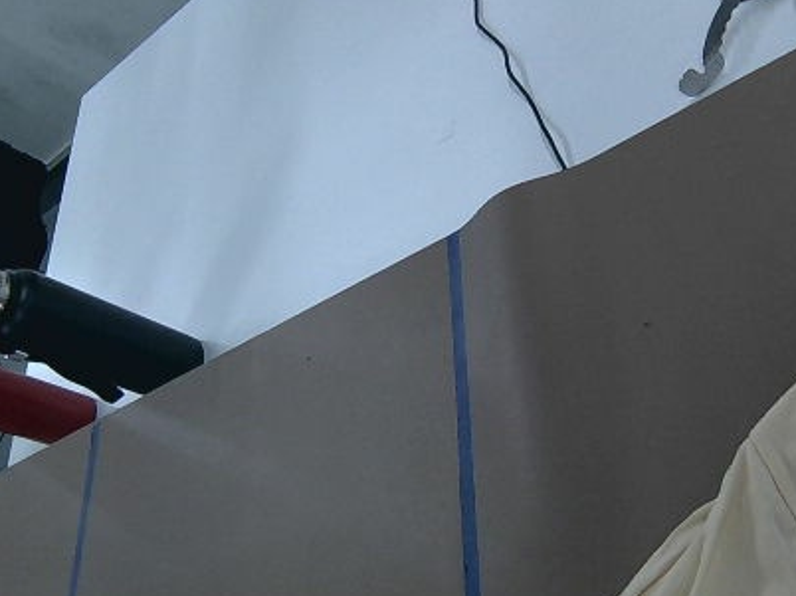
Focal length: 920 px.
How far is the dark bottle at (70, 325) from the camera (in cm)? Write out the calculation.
Real size ≈ 7.0 cm
Edge pixels: (53, 367), (83, 294)
Size in pixels = √((83 - 53)² + (367 - 294)²) = 79 px
Depth = focal length · real size / size in pixels = 920 · 7.0 / 79 = 81.5 cm
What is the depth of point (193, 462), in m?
0.670
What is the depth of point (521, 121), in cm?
73.2
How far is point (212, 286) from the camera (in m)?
0.950
